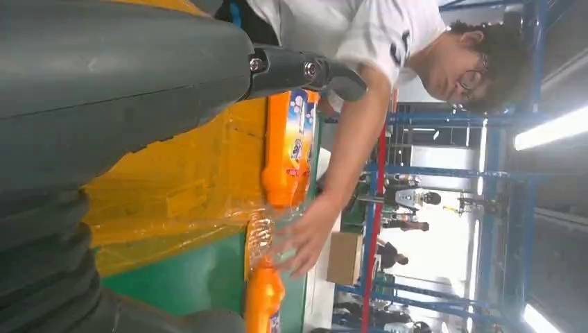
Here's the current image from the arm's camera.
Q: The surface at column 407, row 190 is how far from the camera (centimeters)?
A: Estimated at 360 centimeters.
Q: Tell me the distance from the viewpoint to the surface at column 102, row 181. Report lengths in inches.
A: Estimated at 11 inches.
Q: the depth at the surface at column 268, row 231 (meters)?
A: It's roughly 0.63 meters from the lens.
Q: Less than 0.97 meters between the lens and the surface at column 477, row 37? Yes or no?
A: yes
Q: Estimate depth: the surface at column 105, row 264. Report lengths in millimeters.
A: Around 292 millimeters.
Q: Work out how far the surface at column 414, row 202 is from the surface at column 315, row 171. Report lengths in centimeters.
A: Just about 298 centimeters.
